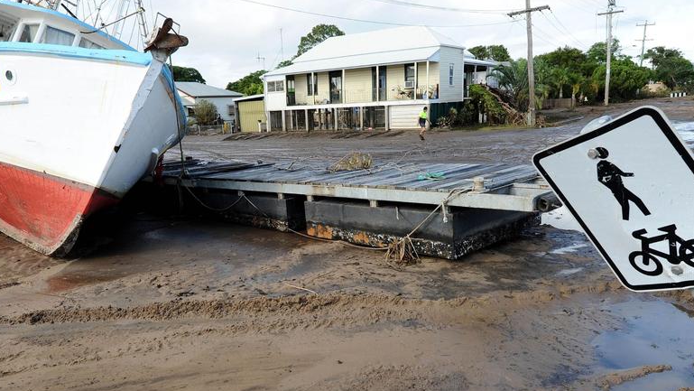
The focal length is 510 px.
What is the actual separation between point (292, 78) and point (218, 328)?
29991 mm

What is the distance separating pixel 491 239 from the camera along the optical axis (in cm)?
699

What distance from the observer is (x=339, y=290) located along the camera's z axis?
551cm

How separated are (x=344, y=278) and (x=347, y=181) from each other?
1924 millimetres

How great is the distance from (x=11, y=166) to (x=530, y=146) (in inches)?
596

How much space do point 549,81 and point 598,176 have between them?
36.1 m

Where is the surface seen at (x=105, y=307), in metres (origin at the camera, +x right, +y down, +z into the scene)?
(-2.50, 1.15, 5.12)

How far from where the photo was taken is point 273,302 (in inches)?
203

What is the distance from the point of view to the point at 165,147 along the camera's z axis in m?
8.42

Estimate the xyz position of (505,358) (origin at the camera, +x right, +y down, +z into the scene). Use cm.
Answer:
(117, 121, 407)

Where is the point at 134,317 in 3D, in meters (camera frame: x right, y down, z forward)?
(-2.06, 1.17, 4.84)

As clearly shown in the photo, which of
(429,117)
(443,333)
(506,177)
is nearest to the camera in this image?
(443,333)

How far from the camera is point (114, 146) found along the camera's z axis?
6.31 m

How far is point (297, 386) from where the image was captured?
11.8ft

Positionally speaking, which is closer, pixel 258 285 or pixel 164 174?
pixel 258 285

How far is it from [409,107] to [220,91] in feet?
78.3

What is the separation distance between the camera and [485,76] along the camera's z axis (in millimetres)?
33367

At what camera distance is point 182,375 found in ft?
12.2

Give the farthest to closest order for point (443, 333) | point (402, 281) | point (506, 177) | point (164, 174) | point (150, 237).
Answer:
point (164, 174) > point (150, 237) > point (506, 177) > point (402, 281) > point (443, 333)

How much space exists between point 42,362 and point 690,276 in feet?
13.9

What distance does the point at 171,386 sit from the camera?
3.55 meters

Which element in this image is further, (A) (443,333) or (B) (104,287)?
(B) (104,287)

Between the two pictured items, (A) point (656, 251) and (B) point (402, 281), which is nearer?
(A) point (656, 251)
